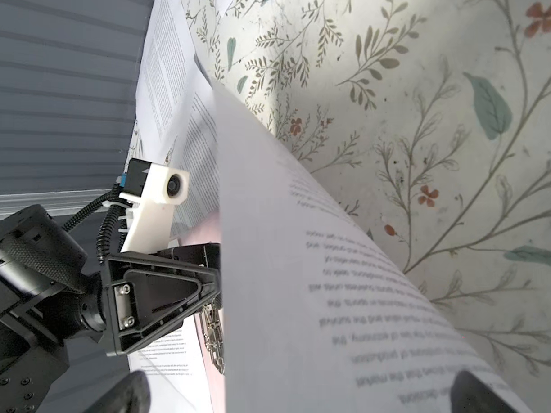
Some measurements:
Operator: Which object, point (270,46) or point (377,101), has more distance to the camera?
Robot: point (270,46)
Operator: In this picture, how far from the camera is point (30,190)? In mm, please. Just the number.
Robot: 849
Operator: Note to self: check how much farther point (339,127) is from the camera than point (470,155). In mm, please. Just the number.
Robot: 71
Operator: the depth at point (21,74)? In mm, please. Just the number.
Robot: 569
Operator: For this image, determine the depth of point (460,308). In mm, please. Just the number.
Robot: 157
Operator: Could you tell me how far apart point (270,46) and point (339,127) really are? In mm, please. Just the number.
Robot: 110
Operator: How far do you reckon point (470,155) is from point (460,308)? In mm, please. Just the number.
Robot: 78
